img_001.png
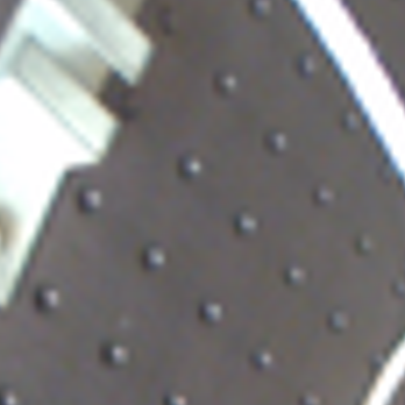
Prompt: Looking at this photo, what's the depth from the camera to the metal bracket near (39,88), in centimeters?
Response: about 18.6cm

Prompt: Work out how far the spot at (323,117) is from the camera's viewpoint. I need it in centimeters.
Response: about 27.5cm

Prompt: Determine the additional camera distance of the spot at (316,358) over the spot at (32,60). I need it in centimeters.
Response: about 8.9cm

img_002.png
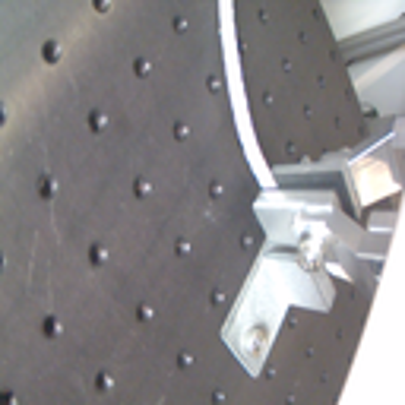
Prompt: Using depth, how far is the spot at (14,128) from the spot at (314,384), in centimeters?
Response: about 19.3cm

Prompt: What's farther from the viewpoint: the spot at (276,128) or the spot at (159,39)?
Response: the spot at (276,128)

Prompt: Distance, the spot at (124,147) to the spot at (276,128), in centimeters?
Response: about 8.6cm

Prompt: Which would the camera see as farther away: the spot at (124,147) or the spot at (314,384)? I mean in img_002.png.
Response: the spot at (314,384)

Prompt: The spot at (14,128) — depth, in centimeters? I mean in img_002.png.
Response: about 9.8cm

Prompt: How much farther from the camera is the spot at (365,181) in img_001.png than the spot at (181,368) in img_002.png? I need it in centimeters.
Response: 15.0cm

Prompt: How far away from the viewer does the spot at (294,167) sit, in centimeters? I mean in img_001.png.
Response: about 26.7cm

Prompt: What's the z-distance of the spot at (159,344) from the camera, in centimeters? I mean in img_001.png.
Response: about 23.8cm

